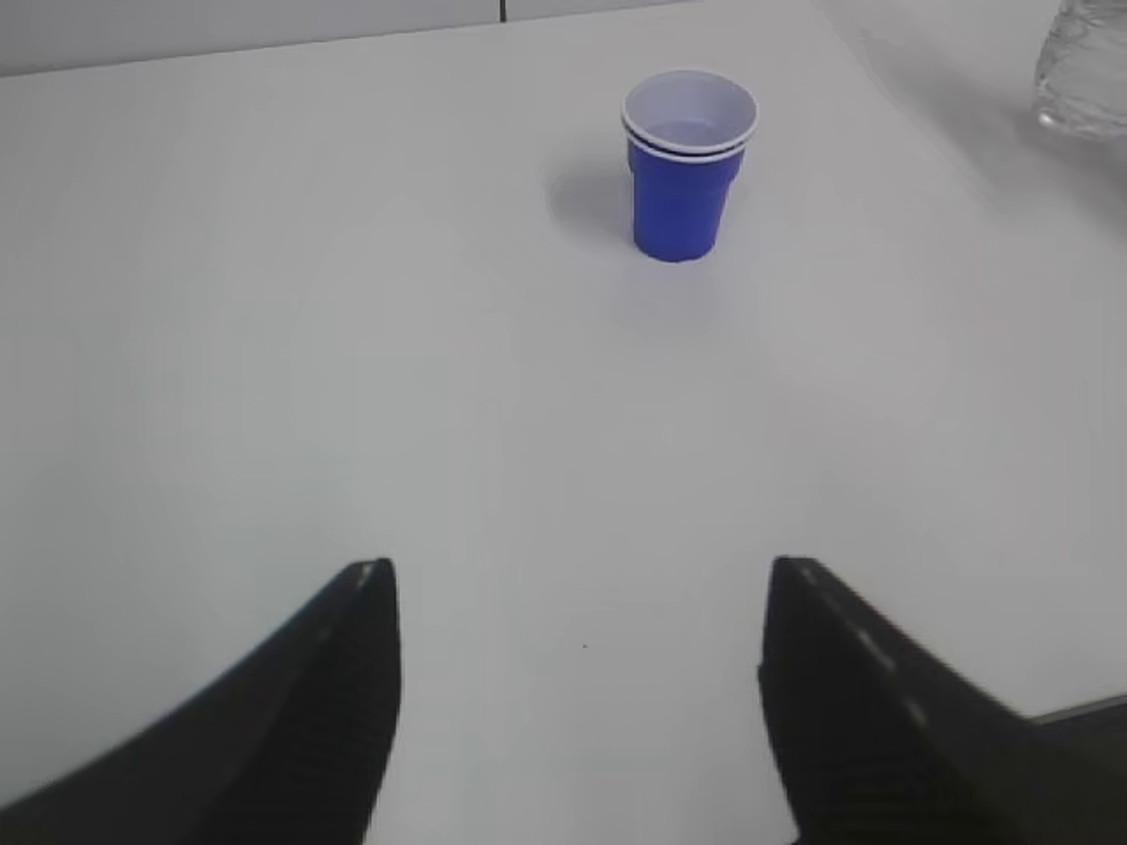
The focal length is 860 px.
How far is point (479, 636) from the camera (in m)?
0.362
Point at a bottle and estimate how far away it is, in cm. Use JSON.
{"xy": [1066, 95], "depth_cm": 50.3}
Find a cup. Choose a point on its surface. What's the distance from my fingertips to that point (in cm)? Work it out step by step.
Where the fingertips would meet: at (580, 622), depth: about 12.0 cm
Cup: at (687, 118), depth: about 48.4 cm
Ahead = object depth - fingertip depth = 48.4 - 12.0 = 36.4 cm
Right of the fingertips: about 6.7 cm
Down from the fingertips: about -18.5 cm
Distance = sqrt(ahead^2 + right^2 + down^2) = sqrt(36.4^2 + 6.7^2 + (-18.5)^2) = 41.4 cm
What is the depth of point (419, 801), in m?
0.322
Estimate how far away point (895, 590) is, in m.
0.373
